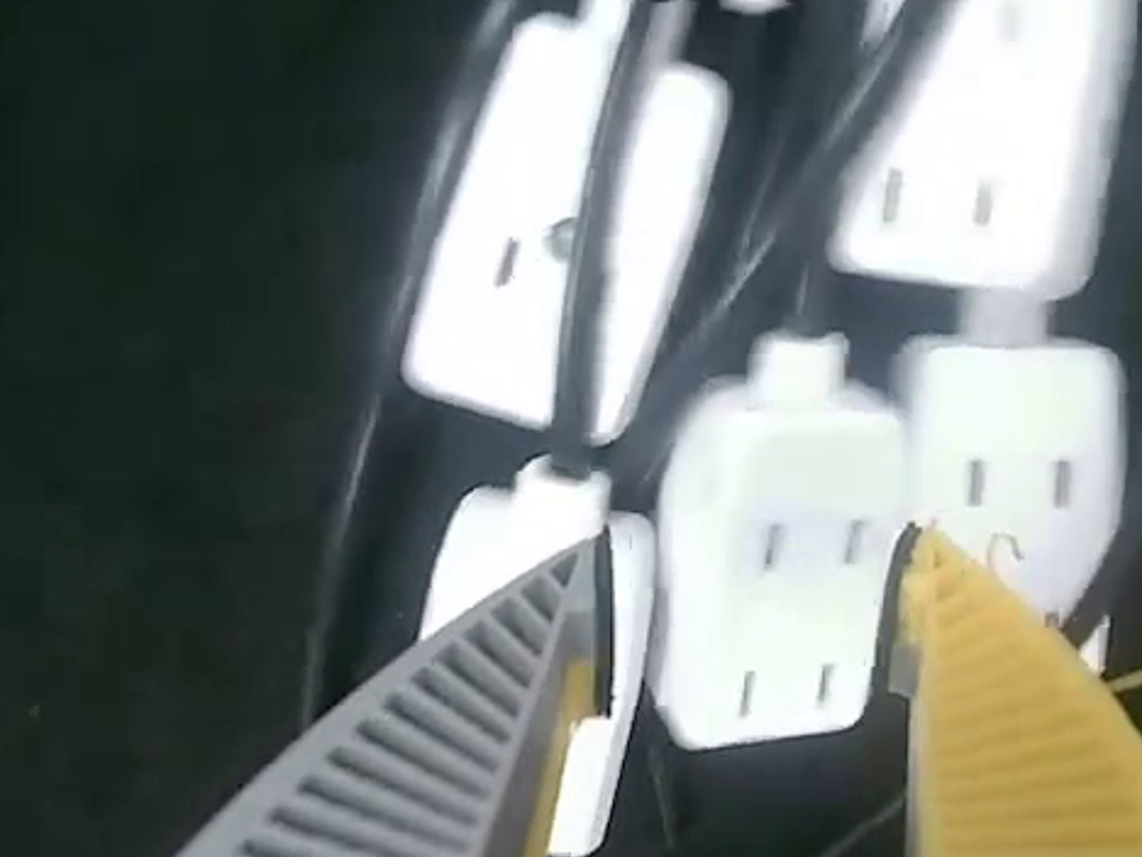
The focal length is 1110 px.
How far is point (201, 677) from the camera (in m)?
0.175
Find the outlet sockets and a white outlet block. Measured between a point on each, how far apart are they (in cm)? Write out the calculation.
Outlet sockets: pixel (991, 118), depth ≈ 13.9 cm
White outlet block: pixel (784, 582), depth ≈ 14.0 cm
Gap in the image plane ≈ 6.4 cm
Depth gap = 14.0 - 13.9 = 0.1 cm
Total distance = sqrt(gap in the image plane^2 + depth gap^2) = sqrt(6.4^2 + 0.1^2) = 6.4 cm
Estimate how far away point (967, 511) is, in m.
0.151
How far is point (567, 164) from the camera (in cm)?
14.2
